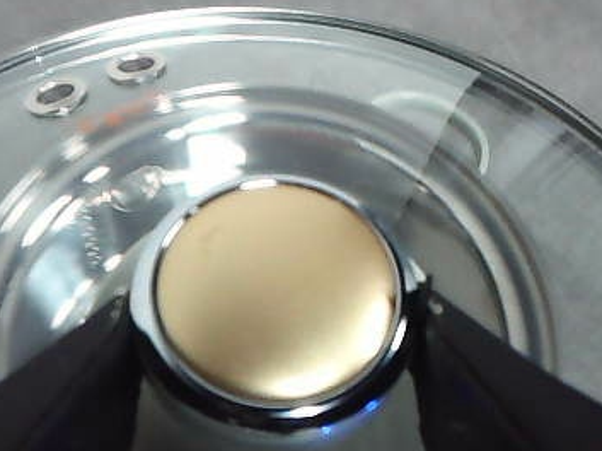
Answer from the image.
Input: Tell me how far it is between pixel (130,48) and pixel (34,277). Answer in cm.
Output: ~6.8 centimeters
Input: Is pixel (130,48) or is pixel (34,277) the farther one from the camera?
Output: Pixel (130,48)
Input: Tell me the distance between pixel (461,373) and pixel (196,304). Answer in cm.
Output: ~3.7 centimeters
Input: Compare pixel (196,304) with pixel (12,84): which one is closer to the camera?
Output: Pixel (196,304)
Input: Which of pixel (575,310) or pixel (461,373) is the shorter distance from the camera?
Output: Pixel (461,373)
